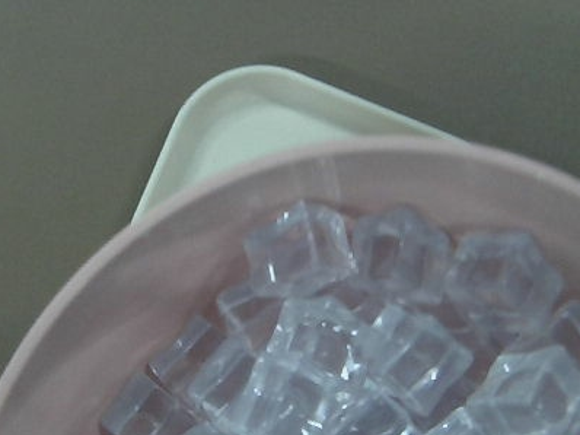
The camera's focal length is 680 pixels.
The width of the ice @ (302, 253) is 0.031 metres.
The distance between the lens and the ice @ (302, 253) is 0.195 metres.
